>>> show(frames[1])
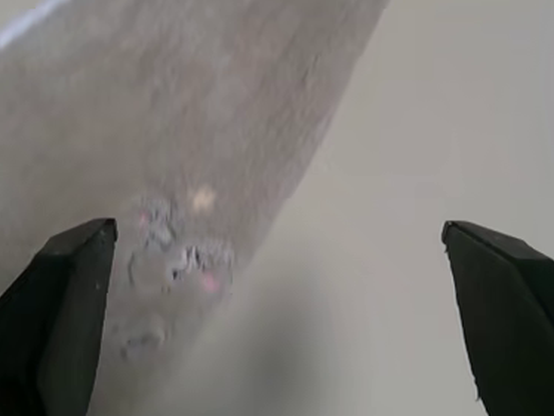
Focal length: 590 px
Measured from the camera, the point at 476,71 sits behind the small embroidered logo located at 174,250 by 6.3 cm.
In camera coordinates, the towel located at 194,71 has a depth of 22.9 cm.
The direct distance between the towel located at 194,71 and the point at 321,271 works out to 9.2 cm.
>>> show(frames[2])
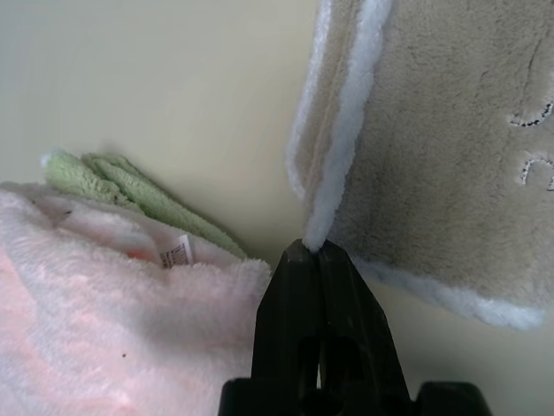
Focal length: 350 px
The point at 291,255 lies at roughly 10.2 cm from the camera.
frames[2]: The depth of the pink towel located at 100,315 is 10.8 cm.
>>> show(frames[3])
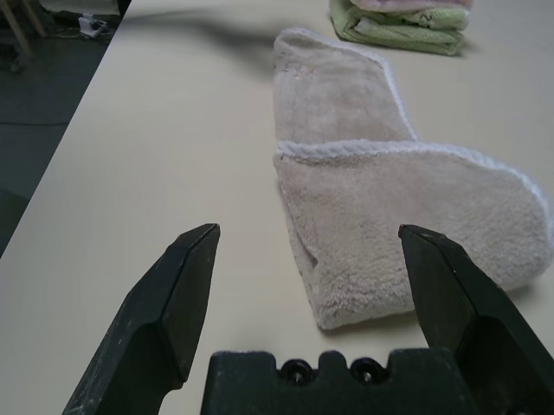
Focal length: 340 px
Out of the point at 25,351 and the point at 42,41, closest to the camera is the point at 25,351.
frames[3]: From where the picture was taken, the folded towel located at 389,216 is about 19.9 cm away.
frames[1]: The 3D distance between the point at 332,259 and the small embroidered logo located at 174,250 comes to 5.7 cm.
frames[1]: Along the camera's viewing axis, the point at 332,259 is 21.3 cm out.
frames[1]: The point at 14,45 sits 21.9 cm from the camera.
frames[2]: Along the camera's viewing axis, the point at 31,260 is 11.9 cm out.
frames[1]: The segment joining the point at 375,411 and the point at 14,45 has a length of 18.9 cm.
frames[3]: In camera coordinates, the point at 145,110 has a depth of 29.0 cm.
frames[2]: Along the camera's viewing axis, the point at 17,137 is 28.5 cm out.
